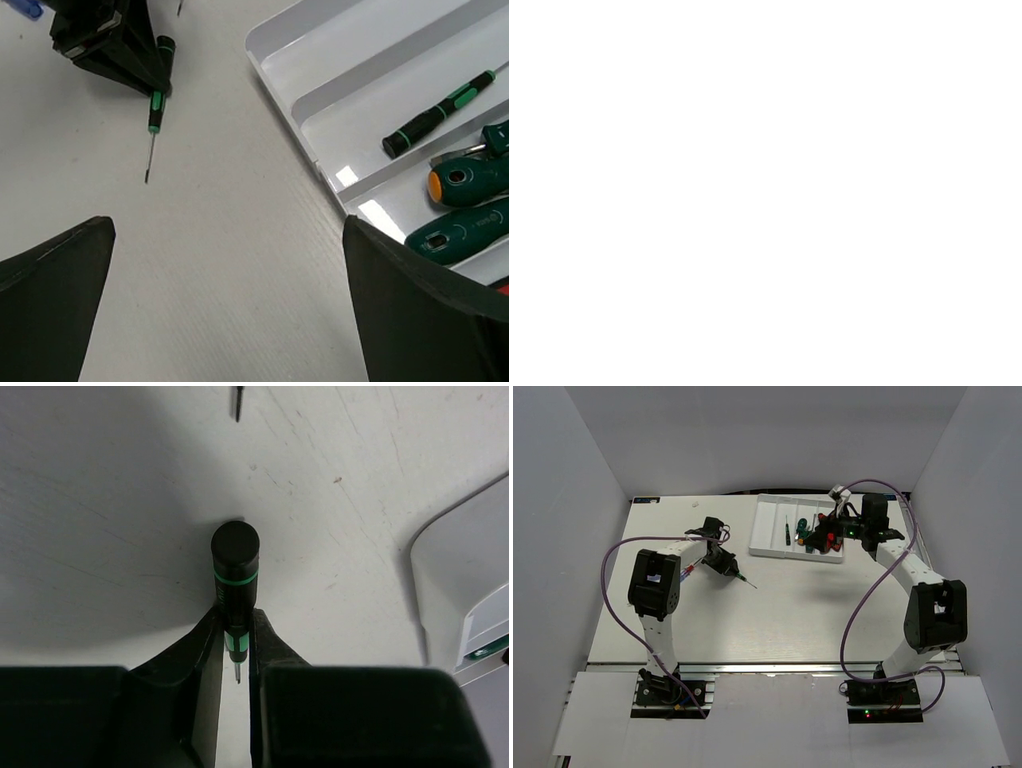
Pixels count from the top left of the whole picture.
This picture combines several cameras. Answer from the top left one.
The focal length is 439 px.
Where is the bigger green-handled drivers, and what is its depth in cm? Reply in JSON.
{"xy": [497, 218], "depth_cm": 27.8}
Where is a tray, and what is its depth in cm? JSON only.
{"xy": [413, 17], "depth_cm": 37.3}
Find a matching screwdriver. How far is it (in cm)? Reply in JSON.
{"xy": [457, 99], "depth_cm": 32.6}
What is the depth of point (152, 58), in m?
0.39
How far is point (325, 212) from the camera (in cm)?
34.1
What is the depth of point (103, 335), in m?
0.36
